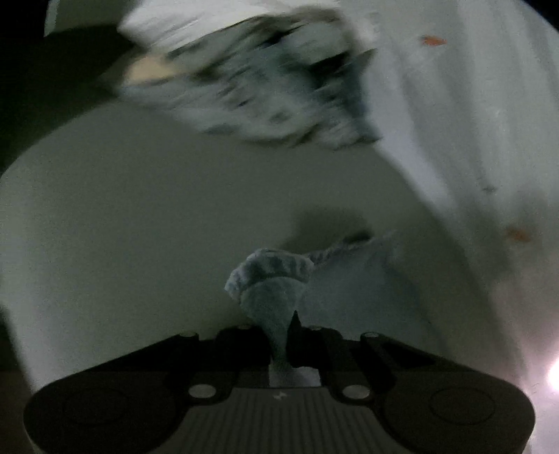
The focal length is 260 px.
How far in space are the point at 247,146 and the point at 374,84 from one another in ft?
1.33

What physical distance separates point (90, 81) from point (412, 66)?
0.66 metres

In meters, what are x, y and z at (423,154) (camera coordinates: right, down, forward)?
(0.320, -0.216, 0.492)

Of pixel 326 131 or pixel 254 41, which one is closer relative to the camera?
pixel 254 41

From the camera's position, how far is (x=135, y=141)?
10.66 inches

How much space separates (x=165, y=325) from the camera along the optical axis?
0.18 metres

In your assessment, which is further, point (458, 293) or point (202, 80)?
point (458, 293)

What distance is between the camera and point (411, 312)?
0.32 m

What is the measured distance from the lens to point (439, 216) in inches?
20.02

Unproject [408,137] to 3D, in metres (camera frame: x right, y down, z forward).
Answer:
(0.292, -0.260, 0.503)

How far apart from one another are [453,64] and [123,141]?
63.0cm

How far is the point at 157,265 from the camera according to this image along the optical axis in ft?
0.69

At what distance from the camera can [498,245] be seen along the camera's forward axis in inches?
16.08

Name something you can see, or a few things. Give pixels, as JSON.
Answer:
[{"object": "jeans", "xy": [269, 279]}]

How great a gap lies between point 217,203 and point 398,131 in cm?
47.8

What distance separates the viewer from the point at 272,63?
0.969 feet

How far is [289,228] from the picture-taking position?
0.992 ft

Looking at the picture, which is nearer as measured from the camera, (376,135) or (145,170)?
(145,170)
